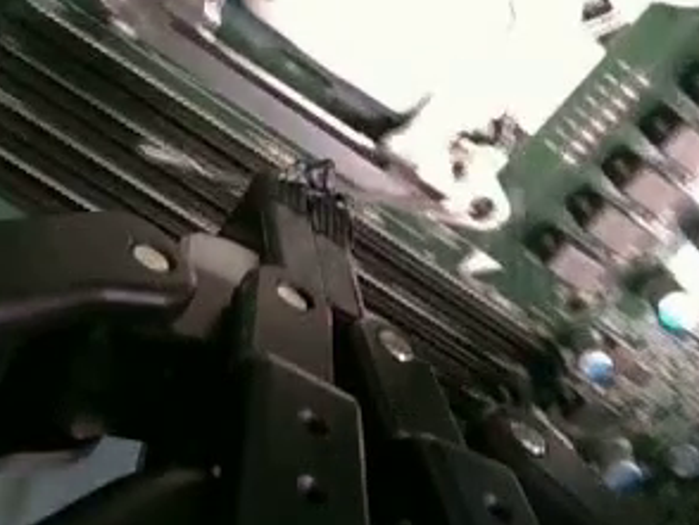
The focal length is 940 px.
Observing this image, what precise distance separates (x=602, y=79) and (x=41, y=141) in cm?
10.9

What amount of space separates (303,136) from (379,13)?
3.0 cm

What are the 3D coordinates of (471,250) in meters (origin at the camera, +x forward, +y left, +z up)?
(0.203, -0.025, 0.002)

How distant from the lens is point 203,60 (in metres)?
0.176

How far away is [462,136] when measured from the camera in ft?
0.606

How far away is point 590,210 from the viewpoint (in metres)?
0.198

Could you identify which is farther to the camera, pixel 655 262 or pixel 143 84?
pixel 655 262

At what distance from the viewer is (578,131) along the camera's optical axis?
0.192 m

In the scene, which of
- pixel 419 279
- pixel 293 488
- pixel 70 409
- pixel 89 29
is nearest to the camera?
pixel 293 488

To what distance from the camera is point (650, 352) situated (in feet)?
0.715

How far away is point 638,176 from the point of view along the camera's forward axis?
0.627ft

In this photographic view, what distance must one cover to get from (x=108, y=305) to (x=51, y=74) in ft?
0.298

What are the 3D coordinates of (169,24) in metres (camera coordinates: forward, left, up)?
(0.172, 0.033, 0.044)

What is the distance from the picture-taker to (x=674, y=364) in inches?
8.65

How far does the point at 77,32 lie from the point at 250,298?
0.085 m

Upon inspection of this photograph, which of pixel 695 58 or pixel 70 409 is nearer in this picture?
pixel 70 409

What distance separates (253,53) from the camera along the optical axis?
0.581 ft
